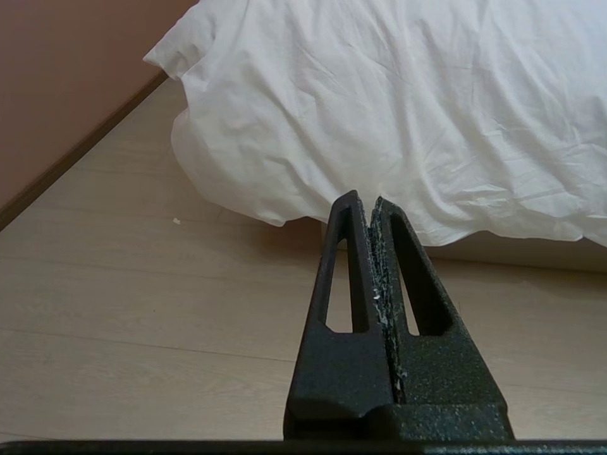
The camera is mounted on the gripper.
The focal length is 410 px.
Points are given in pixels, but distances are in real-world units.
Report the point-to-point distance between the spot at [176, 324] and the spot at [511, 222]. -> Approximately 705 mm
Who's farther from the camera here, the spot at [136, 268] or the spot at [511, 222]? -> The spot at [136, 268]
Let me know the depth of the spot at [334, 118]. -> Approximately 665 mm
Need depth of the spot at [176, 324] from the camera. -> Approximately 898 mm
